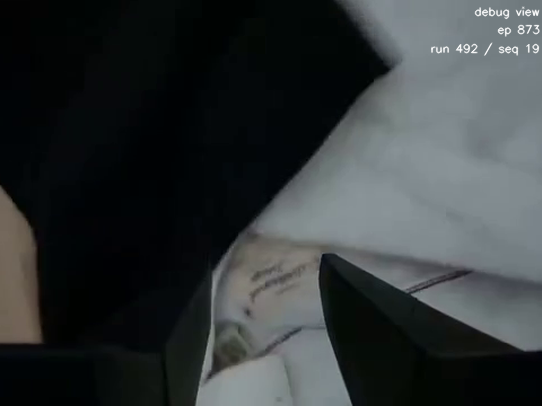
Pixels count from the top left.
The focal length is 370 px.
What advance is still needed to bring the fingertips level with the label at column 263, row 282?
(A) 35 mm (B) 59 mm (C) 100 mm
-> (C)
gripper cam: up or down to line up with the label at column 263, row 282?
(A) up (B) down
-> (B)
